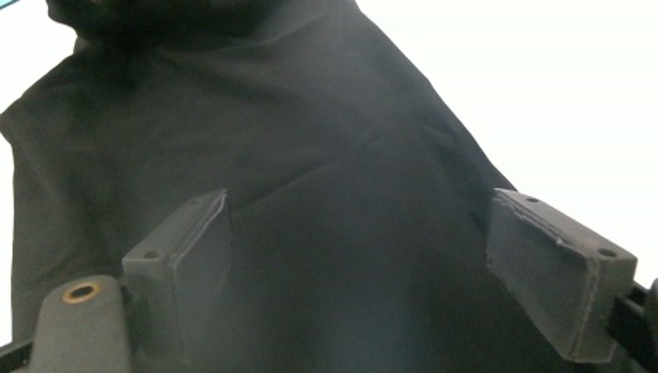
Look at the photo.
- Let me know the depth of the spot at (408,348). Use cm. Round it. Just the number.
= 9
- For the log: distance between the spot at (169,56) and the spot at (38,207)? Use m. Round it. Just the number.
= 0.12
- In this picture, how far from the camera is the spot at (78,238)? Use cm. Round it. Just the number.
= 14
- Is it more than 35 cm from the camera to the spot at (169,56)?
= Nope.
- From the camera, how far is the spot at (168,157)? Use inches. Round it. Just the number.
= 7
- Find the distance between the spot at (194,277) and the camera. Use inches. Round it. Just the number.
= 3
